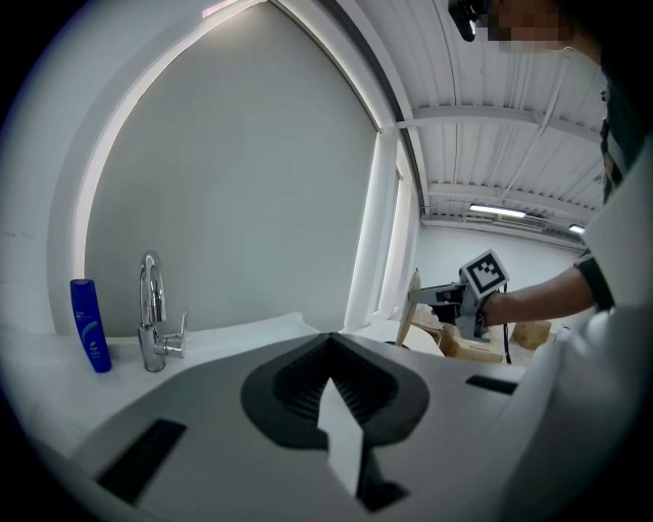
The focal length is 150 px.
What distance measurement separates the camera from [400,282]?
225.1 centimetres

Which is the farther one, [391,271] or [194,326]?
[391,271]

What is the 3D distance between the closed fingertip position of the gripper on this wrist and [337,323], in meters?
1.213

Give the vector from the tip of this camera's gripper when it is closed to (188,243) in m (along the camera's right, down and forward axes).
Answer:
(-0.422, -0.105, 0.256)

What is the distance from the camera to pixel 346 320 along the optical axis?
1374mm

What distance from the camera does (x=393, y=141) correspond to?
1290 mm

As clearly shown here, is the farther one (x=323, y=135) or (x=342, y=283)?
(x=342, y=283)

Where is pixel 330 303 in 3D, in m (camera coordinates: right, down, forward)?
(0.024, 0.308, 1.073)

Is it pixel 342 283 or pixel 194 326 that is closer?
pixel 194 326

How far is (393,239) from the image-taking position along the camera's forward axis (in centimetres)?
220.3

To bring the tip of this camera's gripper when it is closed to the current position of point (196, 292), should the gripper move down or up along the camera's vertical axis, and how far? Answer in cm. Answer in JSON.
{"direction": "down", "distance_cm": 4.8}

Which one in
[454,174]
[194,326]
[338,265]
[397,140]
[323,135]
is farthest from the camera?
[454,174]

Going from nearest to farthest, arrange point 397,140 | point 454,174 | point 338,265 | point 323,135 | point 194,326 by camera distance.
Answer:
point 194,326
point 323,135
point 338,265
point 397,140
point 454,174

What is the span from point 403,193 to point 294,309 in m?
2.354

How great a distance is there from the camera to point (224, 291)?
1.569 ft

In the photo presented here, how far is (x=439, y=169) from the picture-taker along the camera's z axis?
209.1cm

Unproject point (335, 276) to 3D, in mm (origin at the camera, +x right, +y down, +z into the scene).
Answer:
(59, 116, 1075)

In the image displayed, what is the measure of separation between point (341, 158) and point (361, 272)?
3.030ft

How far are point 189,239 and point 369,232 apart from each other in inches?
49.41

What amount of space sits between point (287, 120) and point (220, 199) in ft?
1.580

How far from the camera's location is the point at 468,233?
3169 millimetres

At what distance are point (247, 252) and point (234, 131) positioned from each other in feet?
1.469

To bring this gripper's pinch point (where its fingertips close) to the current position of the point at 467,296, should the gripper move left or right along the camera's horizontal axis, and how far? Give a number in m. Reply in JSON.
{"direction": "right", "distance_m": 0.235}

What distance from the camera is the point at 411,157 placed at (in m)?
1.909

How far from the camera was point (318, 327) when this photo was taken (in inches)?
39.43

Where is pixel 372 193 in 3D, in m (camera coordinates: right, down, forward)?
(0.431, -0.630, 1.335)

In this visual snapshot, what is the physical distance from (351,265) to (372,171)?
3.122ft
